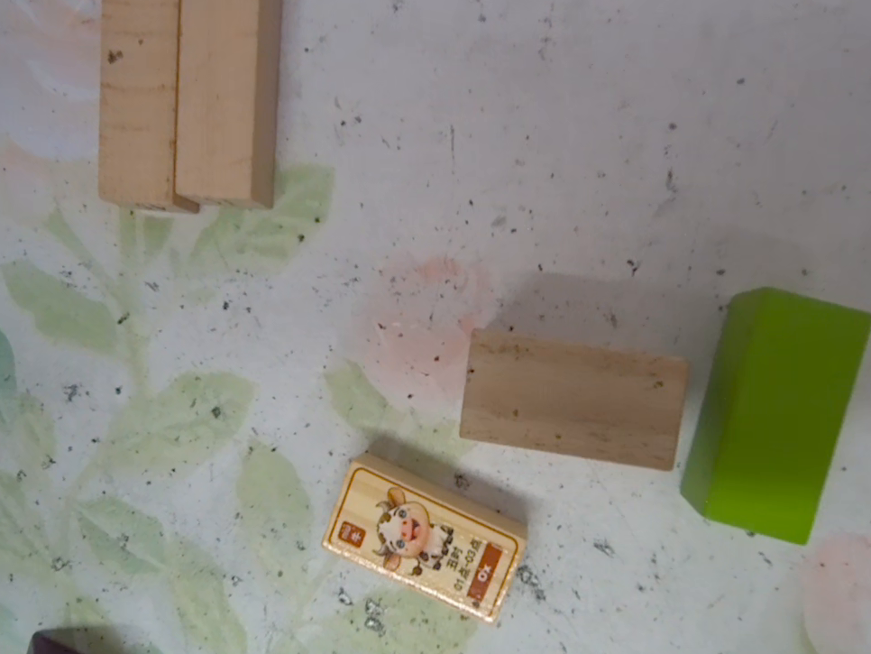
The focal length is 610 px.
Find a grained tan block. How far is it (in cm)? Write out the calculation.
Position in the image: (560, 398)
Endpoints: (466, 383), (681, 415)
Size in pixels = √((681 - 466)² + (415 - 383)²) = 217 px
Actual size ≈ 5.9 cm
Depth = focal length · actual size / size in pixels = 610 · 5.9 / 217 = 16.6 cm
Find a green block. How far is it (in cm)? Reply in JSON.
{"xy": [789, 353], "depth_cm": 16.0}
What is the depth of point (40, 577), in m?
0.217
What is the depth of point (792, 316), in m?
0.159
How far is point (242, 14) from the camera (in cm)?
17.7
